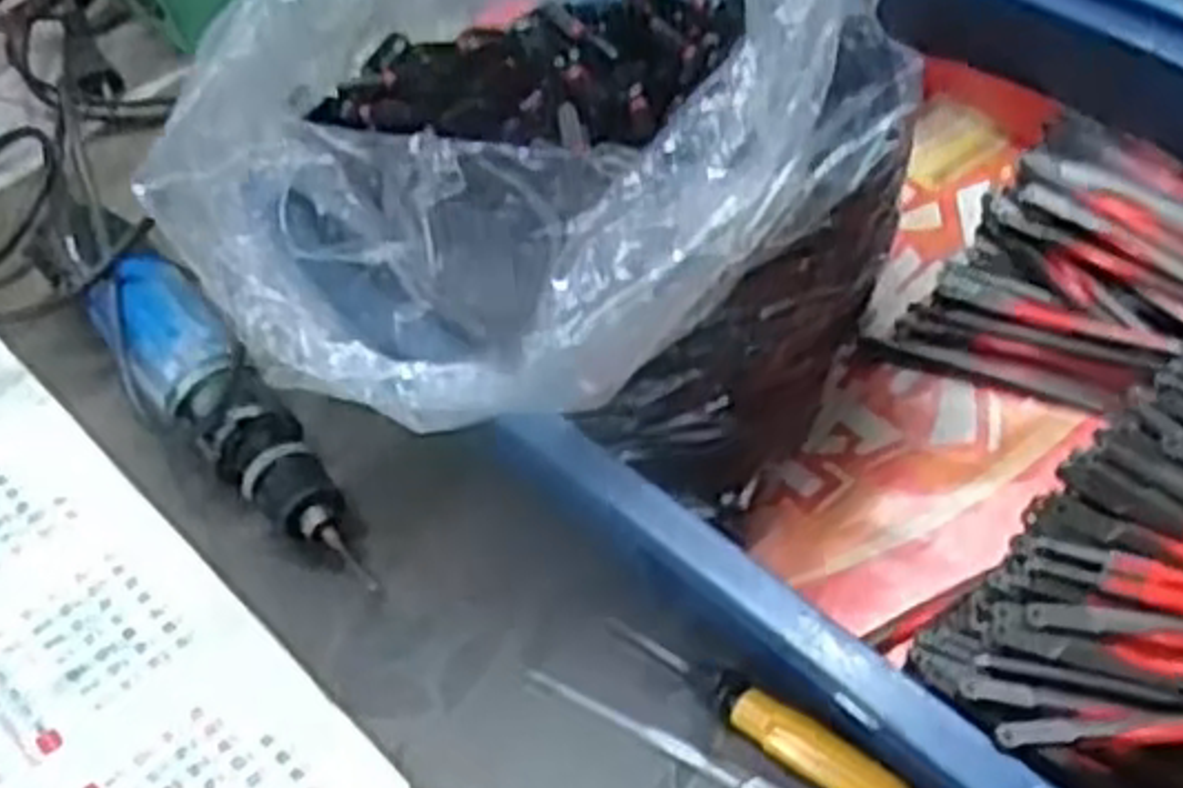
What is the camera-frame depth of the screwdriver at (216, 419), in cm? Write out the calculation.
Edges: (126, 256), (370, 590)
True span parallel to the image plane ≈ 15.4 cm
Span in the image = √((370 - 126)² + (590 - 256)²) = 414 px
Focal length ≈ 1360 px
Distance = focal length · true span / span in the image = 1360 · 15.4 / 414 = 50.6 cm
